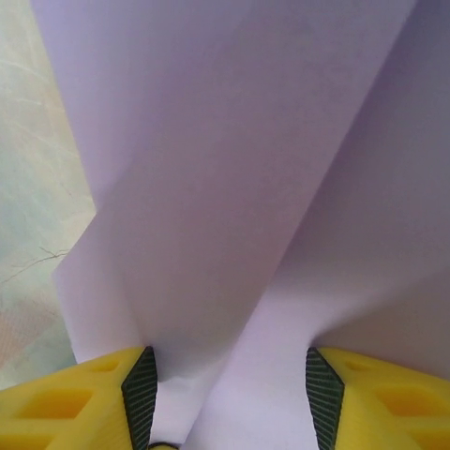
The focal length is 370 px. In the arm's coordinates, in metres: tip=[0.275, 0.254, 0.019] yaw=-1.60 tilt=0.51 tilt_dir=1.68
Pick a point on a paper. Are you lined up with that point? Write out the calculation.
Paper: at (409, 244)
Going straight down, the gripper lands at: (246, 343)
Offset right in the image ≈ 0.032 m
Offset up in the image ≈ 0.041 m
Image right, in the arm's axes = (cos(yaw), sin(yaw)) = (cos(-1.60), sin(-1.60)) = (-0.029, -1.000)
Image up, in the arm's axes = (-sin(yaw), cos(yaw)) = (1.000, -0.029)
Move = offset right * image right + offset up * image up = 0.032 * (-0.029, -1.000) + 0.041 * (1.000, -0.029) = (0.040, -0.033) m
Target = tip + move = (0.275, 0.254) + (0.040, -0.033) = (0.315, 0.221) m
Length of the move = sqrt(0.040^2 + (-0.033)^2) = 0.052 m
Lined up (within 0.02 m)? 0.052 >= 0.02, so no
